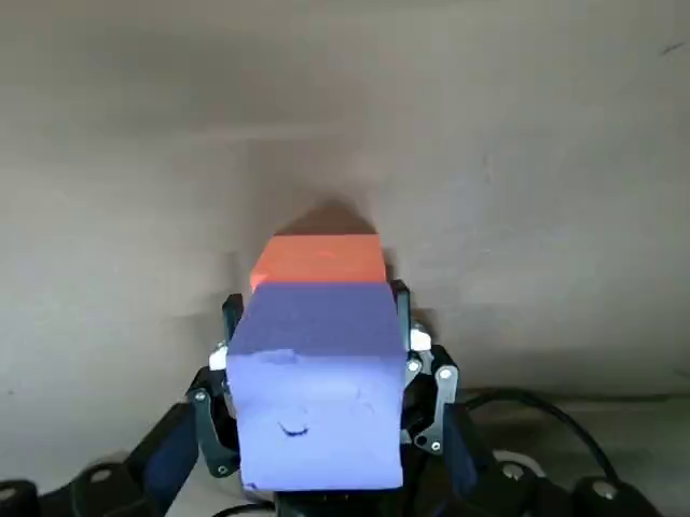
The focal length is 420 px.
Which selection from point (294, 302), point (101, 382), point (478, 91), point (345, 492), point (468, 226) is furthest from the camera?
point (101, 382)

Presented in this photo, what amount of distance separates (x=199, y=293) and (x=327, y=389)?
0.148 meters

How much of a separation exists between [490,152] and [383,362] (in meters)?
0.148

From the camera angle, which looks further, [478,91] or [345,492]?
[478,91]

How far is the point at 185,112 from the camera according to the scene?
0.718 feet

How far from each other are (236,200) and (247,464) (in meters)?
0.141

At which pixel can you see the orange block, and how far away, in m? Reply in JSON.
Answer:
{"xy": [319, 260], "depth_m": 0.202}

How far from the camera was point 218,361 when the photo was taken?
7.62 inches

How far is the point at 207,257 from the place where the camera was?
0.248m

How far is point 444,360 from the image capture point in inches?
8.01

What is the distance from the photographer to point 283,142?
0.225m

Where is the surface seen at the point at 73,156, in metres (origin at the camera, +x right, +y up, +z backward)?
(-0.149, 0.057, -0.226)

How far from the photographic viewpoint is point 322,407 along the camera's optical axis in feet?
0.454

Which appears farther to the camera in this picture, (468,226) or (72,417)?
(72,417)

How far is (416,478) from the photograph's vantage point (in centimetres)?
26.5

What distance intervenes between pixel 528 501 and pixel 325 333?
0.076m

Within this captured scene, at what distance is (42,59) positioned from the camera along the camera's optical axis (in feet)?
0.688

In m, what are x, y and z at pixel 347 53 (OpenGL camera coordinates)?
(0.001, 0.105, -0.210)
